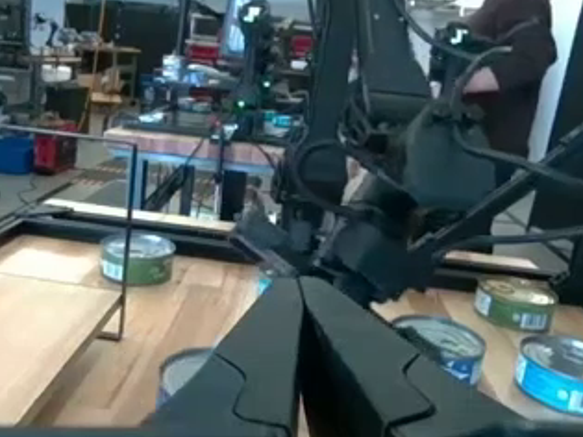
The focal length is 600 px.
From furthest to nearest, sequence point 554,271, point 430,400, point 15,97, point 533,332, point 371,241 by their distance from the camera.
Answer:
1. point 15,97
2. point 554,271
3. point 533,332
4. point 371,241
5. point 430,400

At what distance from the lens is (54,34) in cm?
404.1

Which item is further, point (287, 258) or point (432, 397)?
point (287, 258)

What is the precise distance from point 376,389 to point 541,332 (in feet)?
2.216

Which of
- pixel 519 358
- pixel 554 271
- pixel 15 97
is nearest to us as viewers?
pixel 519 358

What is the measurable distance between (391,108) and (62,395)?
1.106 feet

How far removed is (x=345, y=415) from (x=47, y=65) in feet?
14.375

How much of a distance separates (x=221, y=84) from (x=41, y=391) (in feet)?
6.524

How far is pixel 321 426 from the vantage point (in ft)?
0.286

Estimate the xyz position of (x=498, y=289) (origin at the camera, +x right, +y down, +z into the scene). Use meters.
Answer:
(0.237, 0.082, 0.710)

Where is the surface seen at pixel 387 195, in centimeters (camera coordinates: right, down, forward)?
(6.7, -1.7, 42.9)

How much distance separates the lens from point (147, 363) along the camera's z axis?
0.501m

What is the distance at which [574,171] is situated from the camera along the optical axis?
76.0 centimetres

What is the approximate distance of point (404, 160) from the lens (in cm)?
41.1

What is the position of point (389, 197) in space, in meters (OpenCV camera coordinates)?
(0.068, -0.015, 0.427)

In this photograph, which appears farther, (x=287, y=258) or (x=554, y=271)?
(x=554, y=271)

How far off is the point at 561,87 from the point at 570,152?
2.860 m

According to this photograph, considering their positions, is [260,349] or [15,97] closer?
[260,349]

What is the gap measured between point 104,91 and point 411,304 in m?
3.773

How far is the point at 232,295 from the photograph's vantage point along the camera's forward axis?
0.668 meters

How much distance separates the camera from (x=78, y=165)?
14.188ft

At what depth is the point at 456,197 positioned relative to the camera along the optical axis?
40.7 centimetres

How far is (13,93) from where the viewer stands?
3.939 metres
